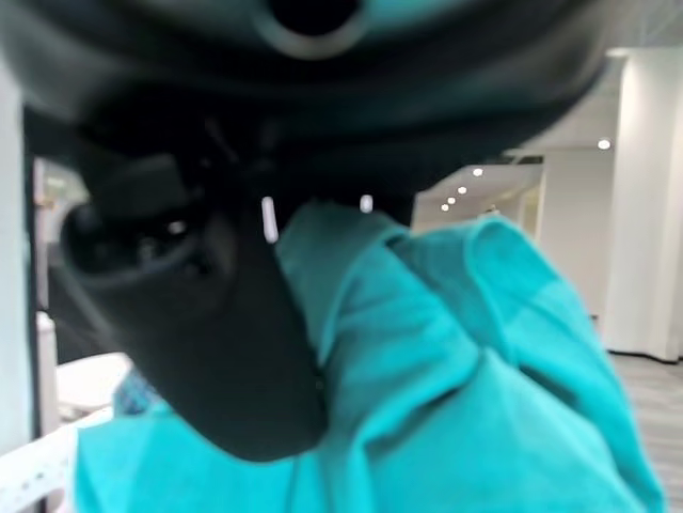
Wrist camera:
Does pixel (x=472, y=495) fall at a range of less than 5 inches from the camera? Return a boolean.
true

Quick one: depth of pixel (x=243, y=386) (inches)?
Its depth is about 2.7 inches.

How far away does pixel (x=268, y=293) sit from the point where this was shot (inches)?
That's 2.5 inches.

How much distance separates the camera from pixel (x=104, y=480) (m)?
It's 0.097 meters away.

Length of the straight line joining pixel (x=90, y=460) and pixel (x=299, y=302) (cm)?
Close to 9.2 centimeters.

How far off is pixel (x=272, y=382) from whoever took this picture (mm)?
About 69 millimeters from the camera.

